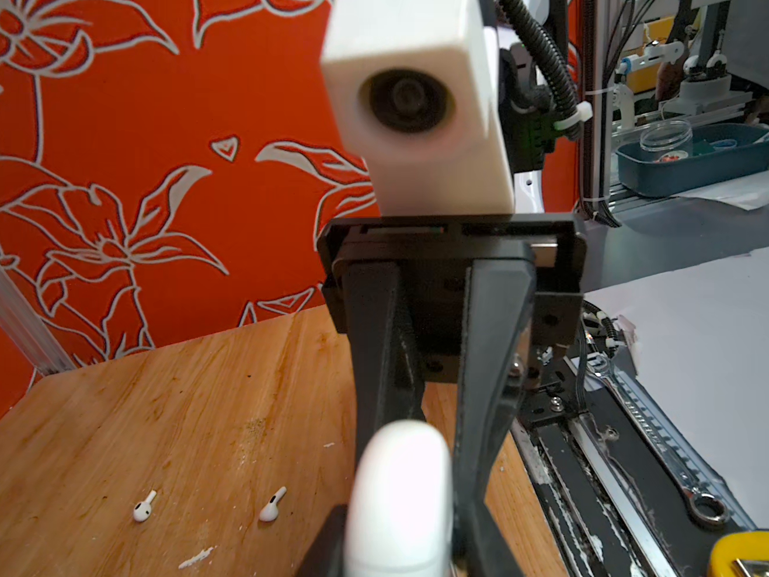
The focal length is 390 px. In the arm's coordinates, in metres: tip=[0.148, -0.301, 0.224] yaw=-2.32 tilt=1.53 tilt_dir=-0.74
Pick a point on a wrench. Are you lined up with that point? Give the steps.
Wrench: at (706, 507)
Where the gripper would land if lowered straight down: (402, 525)
Gap right in the image ≈ 0.169 m
Gap up in the image ≈ 0.116 m
Image right, in the arm's axes = (cos(yaw), sin(yaw)) = (cos(-2.32), sin(-2.32)) = (-0.681, -0.732)
Image up, in the arm's axes = (-sin(yaw), cos(yaw)) = (0.732, -0.681)
Move = gap right * image right + gap up * image up = 0.169 * (-0.681, -0.732) + 0.116 * (0.732, -0.681) = (-0.030, -0.203) m
Target = tip + move = (0.148, -0.301) + (-0.030, -0.203) = (0.118, -0.504) m
Distance to move = sqrt((-0.030)^2 + (-0.203)^2) = 0.205 m
Lined up (within 0.02 m)? 0.205 >= 0.02, so no
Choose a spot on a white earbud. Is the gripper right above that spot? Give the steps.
White earbud: at (141, 512)
Where the gripper would land if lowered straight down: (402, 525)
Gap right in the image ≈ -0.308 m
Gap up in the image ≈ 0.182 m
Image right, in the arm's axes = (cos(yaw), sin(yaw)) = (cos(-2.32), sin(-2.32)) = (-0.681, -0.732)
Image up, in the arm's axes = (-sin(yaw), cos(yaw)) = (0.732, -0.681)
Move = gap right * image right + gap up * image up = -0.308 * (-0.681, -0.732) + 0.182 * (0.732, -0.681) = (0.343, 0.102) m
Target = tip + move = (0.148, -0.301) + (0.343, 0.102) = (0.491, -0.199) m
Distance to move = sqrt(0.343^2 + 0.102^2) = 0.358 m
Lined up (within 0.02 m)? 0.358 >= 0.02, so no
